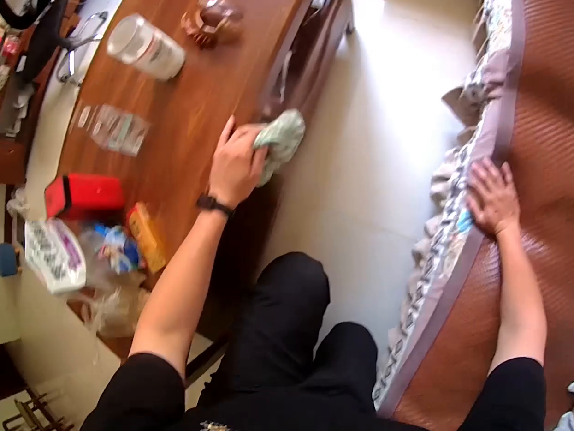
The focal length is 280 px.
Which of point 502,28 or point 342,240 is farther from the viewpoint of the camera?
point 342,240

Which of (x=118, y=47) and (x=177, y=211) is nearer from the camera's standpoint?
(x=118, y=47)

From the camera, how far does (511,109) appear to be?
439 mm

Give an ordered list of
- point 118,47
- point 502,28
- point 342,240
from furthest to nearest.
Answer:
point 342,240 > point 502,28 > point 118,47

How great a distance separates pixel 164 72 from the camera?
18.62 inches

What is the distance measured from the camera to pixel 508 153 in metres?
0.46

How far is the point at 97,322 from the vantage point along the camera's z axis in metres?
0.44

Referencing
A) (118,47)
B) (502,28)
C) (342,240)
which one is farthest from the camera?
(342,240)

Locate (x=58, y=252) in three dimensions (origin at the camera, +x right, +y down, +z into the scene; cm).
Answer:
(-40.5, 7.3, 37.7)

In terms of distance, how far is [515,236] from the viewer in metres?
0.43

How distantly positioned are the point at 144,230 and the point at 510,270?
0.70 meters

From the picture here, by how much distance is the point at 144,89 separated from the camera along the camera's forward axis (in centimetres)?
55.8

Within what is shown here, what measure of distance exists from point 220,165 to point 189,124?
146 mm

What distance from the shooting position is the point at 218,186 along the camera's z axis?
0.46 m

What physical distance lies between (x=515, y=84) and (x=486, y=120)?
0.12 meters

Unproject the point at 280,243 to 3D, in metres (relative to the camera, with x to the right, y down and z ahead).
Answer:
(-0.021, 0.086, 0.873)

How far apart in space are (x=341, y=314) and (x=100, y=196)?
790 millimetres

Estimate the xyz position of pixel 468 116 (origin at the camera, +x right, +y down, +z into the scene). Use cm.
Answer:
(50.8, -27.1, 64.3)

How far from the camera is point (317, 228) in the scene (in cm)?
92.5

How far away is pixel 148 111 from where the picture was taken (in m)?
0.55

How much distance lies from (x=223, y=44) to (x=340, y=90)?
1.806ft

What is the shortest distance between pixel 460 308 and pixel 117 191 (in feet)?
2.51
